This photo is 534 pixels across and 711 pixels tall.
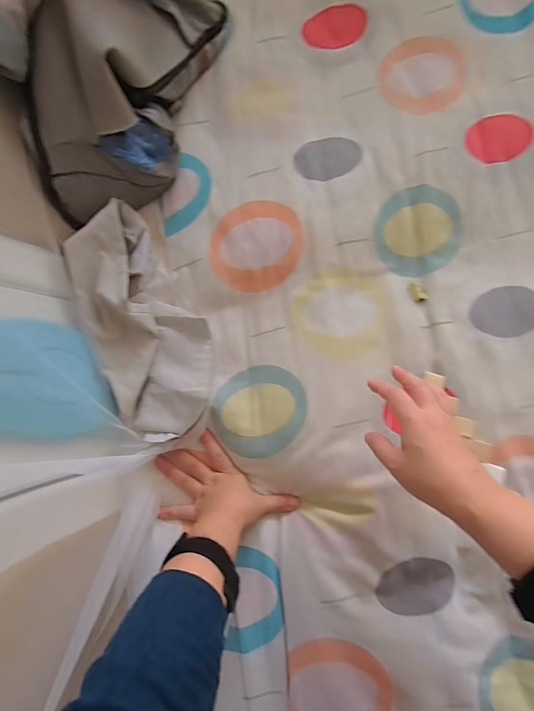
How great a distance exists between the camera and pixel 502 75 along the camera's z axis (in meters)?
0.536

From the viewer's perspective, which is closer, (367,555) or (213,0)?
(367,555)

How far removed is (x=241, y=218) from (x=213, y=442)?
296 mm

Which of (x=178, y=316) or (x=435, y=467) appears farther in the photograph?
(x=178, y=316)

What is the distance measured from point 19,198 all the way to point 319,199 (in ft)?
1.191

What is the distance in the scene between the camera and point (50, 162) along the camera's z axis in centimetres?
44.9

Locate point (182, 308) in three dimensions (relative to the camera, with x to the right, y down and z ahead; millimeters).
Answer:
(-114, -59, 483)

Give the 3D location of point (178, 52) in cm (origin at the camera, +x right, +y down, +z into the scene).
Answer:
(-11.8, -39.5, 50.9)

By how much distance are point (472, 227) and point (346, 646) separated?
1.793 ft

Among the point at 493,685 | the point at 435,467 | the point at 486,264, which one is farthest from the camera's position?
the point at 486,264

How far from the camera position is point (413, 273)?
0.496 m

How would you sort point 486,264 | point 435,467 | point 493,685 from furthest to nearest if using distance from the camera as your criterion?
point 486,264 > point 493,685 > point 435,467

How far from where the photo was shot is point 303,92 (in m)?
0.550

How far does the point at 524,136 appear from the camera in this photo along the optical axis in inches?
20.64

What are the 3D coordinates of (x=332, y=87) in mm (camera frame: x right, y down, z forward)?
(91, -375, 550)

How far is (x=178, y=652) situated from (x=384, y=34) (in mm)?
766

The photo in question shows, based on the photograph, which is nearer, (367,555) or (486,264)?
(367,555)

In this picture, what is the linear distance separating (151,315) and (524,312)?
480 millimetres

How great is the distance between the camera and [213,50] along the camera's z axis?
1.799 ft

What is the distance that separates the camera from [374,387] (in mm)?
366

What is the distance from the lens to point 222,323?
48.4 cm

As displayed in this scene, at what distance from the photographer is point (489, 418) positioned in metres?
0.440

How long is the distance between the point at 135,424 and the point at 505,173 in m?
0.590
